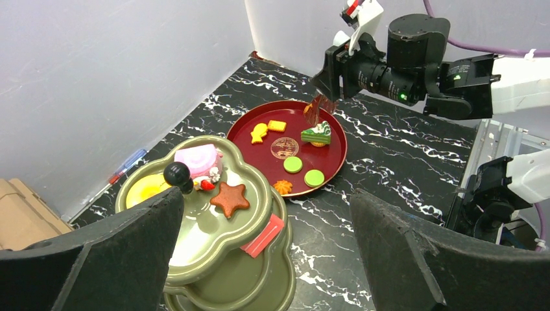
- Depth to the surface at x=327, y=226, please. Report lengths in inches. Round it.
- Approximately 23 in.
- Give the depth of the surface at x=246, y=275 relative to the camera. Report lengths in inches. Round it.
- Approximately 16 in.
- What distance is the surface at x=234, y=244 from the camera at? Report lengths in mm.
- Close to 327 mm.
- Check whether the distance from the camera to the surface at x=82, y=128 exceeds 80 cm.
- no
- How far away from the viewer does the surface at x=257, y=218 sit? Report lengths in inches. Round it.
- About 13 in.
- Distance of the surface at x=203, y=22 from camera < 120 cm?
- yes
